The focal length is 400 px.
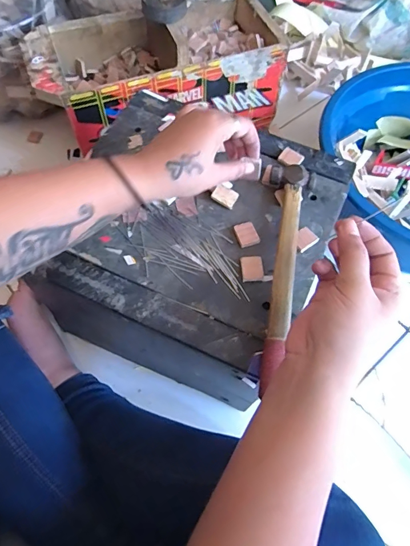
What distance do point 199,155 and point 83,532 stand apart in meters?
0.382

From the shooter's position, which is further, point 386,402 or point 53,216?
point 386,402

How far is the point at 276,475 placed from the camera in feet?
0.792

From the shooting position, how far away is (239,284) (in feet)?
1.243

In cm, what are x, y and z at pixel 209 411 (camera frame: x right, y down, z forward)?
(0.5, 17.7, 50.4)

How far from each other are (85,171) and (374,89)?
54.0cm

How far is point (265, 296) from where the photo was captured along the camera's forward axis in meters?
0.374

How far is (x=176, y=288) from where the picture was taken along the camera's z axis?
37.5cm

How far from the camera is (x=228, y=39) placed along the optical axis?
66.2 centimetres

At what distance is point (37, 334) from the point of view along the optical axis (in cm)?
50.3

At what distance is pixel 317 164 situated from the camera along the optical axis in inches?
17.73

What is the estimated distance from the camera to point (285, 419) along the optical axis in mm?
251

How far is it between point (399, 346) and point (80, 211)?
1.597 ft

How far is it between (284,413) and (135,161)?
23.3 cm

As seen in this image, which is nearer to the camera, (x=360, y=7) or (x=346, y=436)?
(x=346, y=436)

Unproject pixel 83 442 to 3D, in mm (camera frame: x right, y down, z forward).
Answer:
(-126, 176, 412)

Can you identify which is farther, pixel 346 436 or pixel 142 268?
pixel 346 436

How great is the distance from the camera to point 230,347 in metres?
0.351

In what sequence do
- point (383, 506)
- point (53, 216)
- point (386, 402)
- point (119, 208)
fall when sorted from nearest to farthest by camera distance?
1. point (53, 216)
2. point (119, 208)
3. point (383, 506)
4. point (386, 402)

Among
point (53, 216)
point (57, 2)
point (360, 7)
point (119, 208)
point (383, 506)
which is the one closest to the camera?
point (53, 216)

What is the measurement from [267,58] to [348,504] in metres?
0.594

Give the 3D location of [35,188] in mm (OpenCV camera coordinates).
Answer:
(-127, -63, 297)

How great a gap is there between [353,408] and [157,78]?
1.746ft
